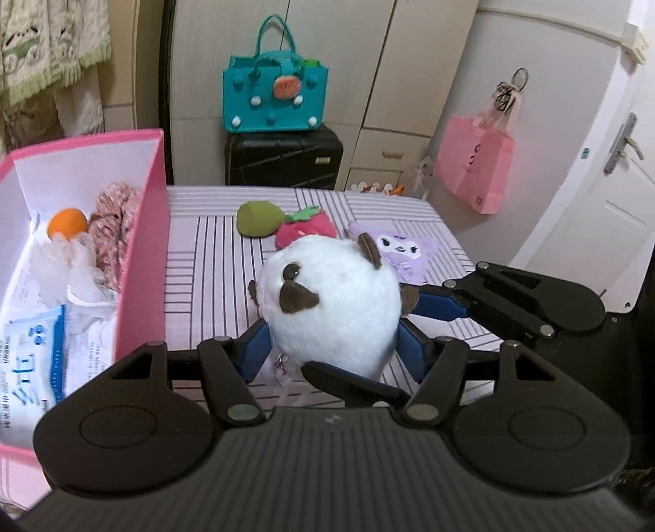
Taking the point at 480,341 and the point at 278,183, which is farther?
the point at 278,183

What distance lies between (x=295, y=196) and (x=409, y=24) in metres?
0.875

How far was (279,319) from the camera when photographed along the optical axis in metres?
0.128

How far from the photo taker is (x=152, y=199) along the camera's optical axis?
0.671 ft

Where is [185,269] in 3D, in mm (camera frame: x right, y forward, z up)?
(-138, 268, -15)

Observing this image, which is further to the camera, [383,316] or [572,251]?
[572,251]

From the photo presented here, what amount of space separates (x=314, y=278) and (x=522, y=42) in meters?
1.073

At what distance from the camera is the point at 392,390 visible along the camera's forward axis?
10.6cm

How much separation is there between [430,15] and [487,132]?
0.477m

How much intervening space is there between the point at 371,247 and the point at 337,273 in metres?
0.020

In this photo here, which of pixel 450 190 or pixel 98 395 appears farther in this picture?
pixel 450 190

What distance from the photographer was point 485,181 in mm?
821

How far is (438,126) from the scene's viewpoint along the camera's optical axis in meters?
1.139

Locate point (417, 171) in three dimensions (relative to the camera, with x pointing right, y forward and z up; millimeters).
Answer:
(358, 1194, 337)

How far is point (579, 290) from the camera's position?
0.122 metres

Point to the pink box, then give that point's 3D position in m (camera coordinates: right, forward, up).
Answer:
(143,246), at (-0.118, 0.168, 0.004)

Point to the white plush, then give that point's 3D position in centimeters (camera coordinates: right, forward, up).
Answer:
[332, 303], at (0.1, 12.0, -2.0)

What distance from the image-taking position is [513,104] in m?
0.724

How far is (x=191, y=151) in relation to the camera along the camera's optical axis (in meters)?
0.927
